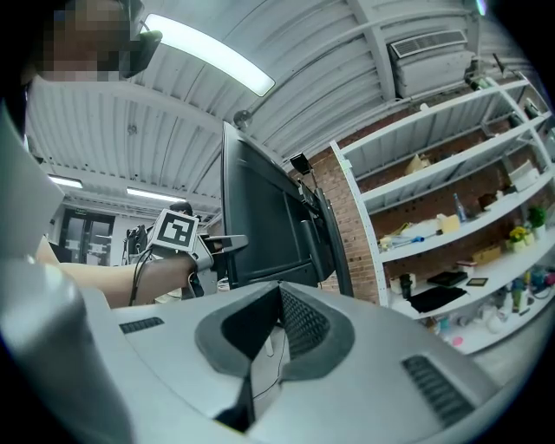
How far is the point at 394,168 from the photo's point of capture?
3.630ft

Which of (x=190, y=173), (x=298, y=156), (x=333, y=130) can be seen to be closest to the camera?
(x=298, y=156)

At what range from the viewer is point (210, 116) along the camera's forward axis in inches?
49.57

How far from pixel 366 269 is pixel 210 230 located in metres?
4.281

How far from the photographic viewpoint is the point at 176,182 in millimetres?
2298

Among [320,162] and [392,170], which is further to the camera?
[320,162]

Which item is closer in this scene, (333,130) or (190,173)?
(333,130)

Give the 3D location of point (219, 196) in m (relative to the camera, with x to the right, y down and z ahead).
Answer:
(-1.524, -0.593, 3.225)

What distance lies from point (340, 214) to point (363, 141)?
2.894ft

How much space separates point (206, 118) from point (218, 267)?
1795 millimetres

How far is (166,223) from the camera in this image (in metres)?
0.161

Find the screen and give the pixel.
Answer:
[259, 217]

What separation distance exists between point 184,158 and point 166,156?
0.314m

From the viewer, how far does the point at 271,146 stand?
2.009 meters

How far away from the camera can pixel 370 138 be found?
782 millimetres

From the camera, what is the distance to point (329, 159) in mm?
1679

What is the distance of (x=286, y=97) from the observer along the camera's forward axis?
4.136 ft

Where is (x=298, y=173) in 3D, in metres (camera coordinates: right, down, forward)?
(0.323, -0.721, 2.010)
